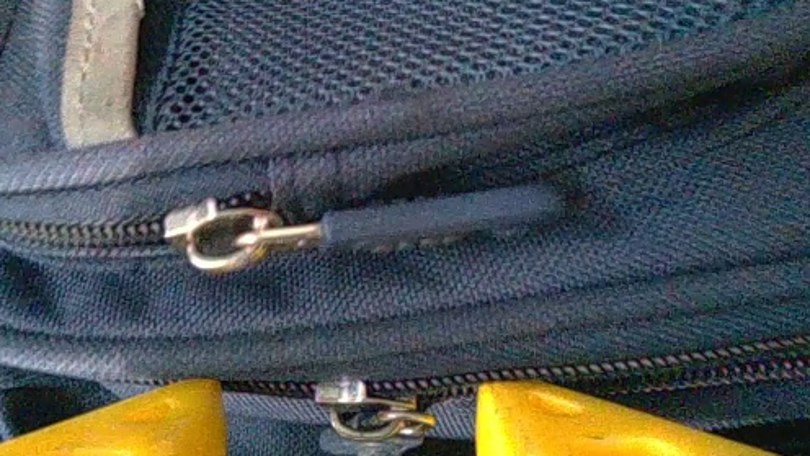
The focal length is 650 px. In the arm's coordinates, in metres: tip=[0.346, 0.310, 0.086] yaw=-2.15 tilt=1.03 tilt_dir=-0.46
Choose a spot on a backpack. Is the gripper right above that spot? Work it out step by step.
Backpack: pixel (476, 100)
Where the gripper would land: (346, 410)
Gap right in the image ≈ 0.023 m
Gap up in the image ≈ 0.025 m
Image right, in the arm's axes = (cos(yaw), sin(yaw)) = (cos(-2.15), sin(-2.15)) = (-0.547, -0.837)
Image up, in the arm's axes = (-sin(yaw), cos(yaw)) = (0.837, -0.547)
Move = gap right × image right + gap up × image up = 0.023 × (-0.547, -0.837) + 0.025 × (0.837, -0.547) = (0.008, -0.033) m
New position = tip + move = (0.346, 0.310) + (0.008, -0.033) = (0.354, 0.277) m
Distance to move = √(0.008² + (-0.033)²) = 0.034 m
Lined up (within 0.02 m)? 0.034 ≥ 0.02, so no
